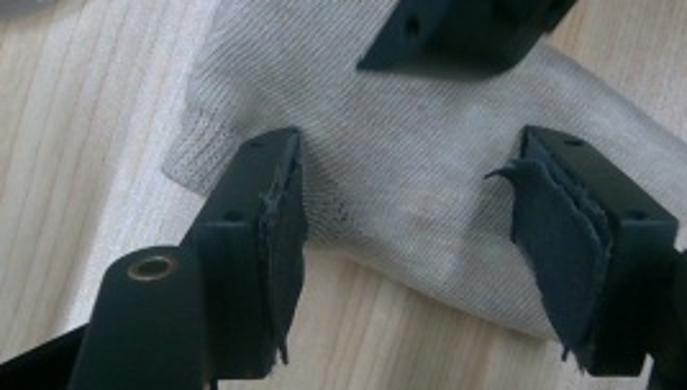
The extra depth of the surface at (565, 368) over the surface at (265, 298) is 1.7 inches.
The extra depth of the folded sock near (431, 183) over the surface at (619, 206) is 1.3 inches.
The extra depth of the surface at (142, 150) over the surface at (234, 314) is 2.5 inches.
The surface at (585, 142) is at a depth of 3.4 inches.
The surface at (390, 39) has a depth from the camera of 2.8 inches.
